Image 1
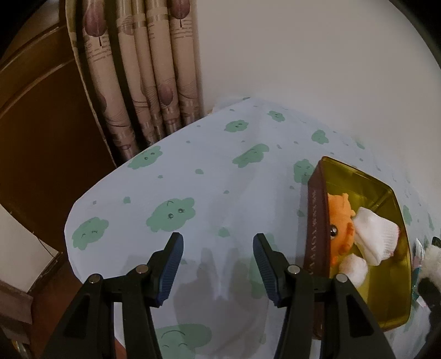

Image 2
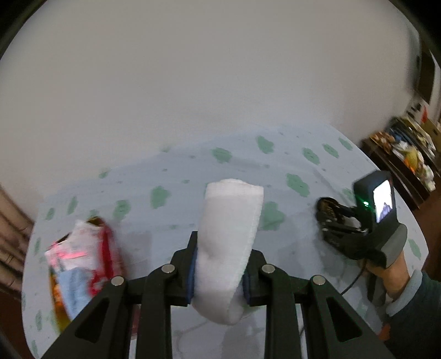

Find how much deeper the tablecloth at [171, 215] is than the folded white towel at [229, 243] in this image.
roughly 0.228 m
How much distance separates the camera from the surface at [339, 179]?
roughly 0.335 m
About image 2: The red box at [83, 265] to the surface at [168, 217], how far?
roughly 0.188 m
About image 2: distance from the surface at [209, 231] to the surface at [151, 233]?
roughly 0.238 m
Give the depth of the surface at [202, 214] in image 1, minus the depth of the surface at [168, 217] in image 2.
-0.112 m
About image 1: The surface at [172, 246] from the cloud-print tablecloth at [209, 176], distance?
roughly 0.152 m
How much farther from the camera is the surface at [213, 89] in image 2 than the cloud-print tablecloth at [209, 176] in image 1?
0.118 m
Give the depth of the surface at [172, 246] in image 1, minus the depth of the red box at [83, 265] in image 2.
-0.089 m
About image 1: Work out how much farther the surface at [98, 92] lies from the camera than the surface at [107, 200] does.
roughly 0.133 m
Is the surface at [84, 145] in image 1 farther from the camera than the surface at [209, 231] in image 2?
yes
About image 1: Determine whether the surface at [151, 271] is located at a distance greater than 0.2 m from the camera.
no
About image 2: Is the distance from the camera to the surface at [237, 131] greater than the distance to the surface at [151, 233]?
yes
